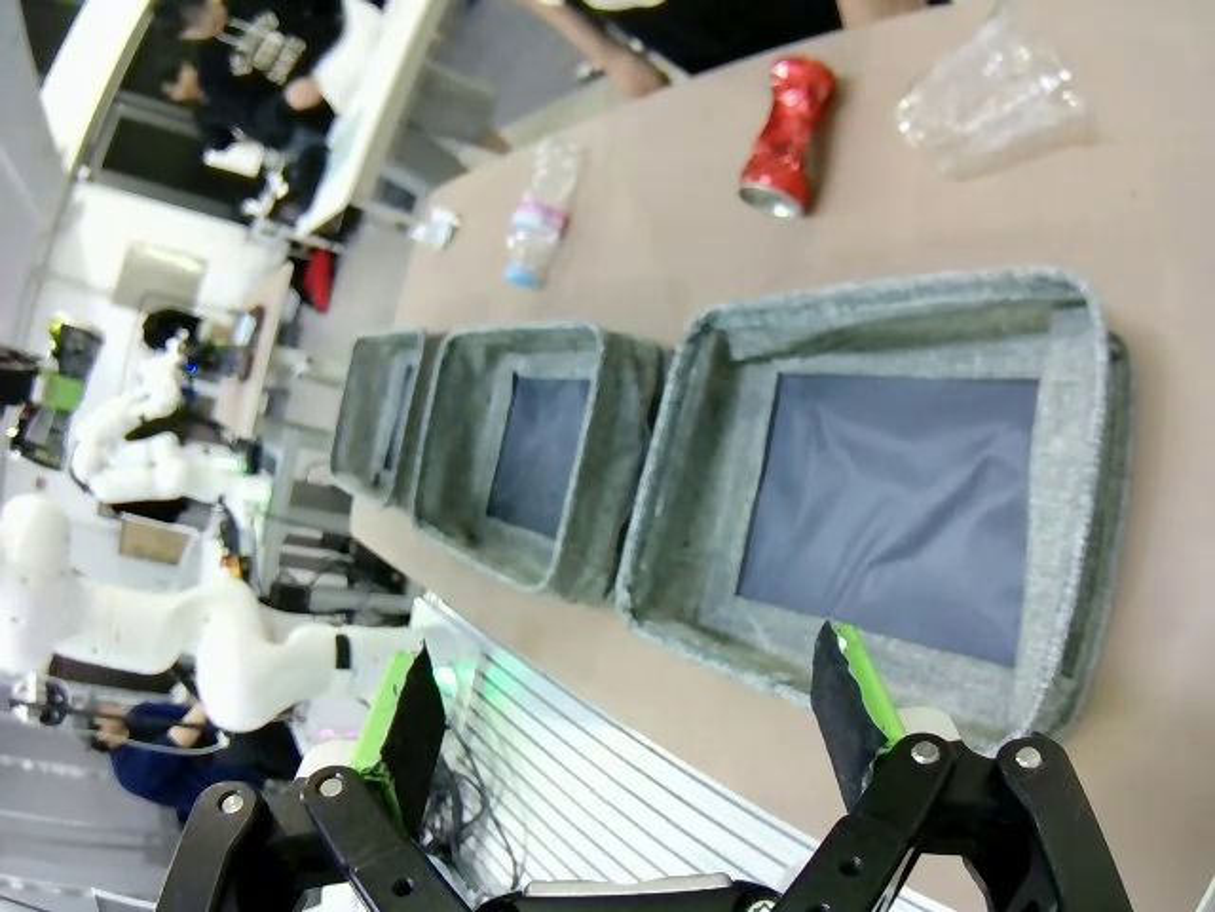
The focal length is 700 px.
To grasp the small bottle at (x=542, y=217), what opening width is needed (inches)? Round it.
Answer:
Close to 2 in.
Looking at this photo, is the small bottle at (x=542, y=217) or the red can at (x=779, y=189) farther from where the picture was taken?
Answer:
The small bottle lies farther out.
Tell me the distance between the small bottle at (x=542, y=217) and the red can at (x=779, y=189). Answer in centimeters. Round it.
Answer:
Looks like 34 cm.
